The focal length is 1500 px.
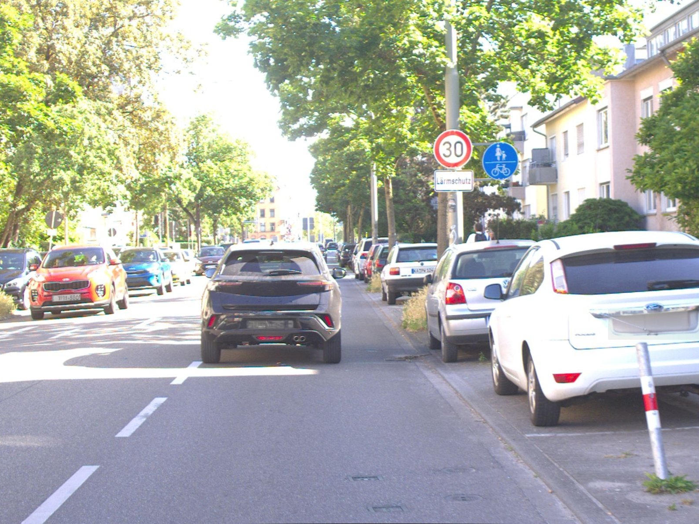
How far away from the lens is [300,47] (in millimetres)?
22606

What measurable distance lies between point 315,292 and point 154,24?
1656 inches

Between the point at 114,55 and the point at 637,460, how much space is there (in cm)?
4912

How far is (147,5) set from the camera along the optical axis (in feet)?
209

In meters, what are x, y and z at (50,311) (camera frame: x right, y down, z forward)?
(-6.74, 1.10, 33.90)

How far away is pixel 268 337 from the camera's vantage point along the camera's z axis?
1801cm

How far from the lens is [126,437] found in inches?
462

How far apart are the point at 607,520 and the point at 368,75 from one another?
687 inches

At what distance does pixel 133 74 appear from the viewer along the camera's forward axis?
62.4m

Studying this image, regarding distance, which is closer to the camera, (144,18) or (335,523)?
(335,523)

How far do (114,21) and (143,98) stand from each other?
4.14m

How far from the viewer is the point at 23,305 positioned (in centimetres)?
3637

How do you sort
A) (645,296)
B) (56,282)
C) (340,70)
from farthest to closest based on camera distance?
(56,282), (340,70), (645,296)

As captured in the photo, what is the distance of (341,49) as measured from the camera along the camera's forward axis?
2247 cm

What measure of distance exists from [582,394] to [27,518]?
178 inches

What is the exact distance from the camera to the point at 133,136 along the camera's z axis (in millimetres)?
57214

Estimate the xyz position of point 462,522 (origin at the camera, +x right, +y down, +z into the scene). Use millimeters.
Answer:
(612, 1394, 8068)

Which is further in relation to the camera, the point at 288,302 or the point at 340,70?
the point at 340,70

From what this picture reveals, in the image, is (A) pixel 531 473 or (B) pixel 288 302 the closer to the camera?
(A) pixel 531 473

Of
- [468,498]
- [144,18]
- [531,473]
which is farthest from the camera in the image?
[144,18]

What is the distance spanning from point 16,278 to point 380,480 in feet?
100

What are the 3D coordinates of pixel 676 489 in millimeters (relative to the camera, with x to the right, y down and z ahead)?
(1863, 1290, 8519)

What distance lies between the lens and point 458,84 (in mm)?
25433
